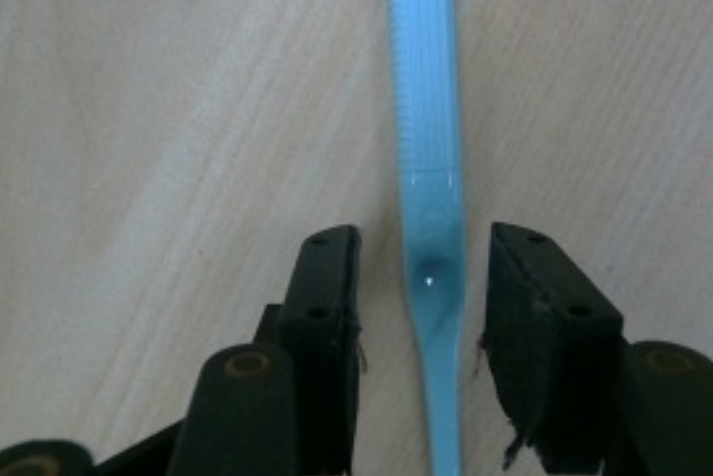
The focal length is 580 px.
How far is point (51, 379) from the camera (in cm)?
13.1
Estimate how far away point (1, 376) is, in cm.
13.2
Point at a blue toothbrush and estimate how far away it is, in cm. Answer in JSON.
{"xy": [426, 152], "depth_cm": 10.9}
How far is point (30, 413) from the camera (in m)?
0.133
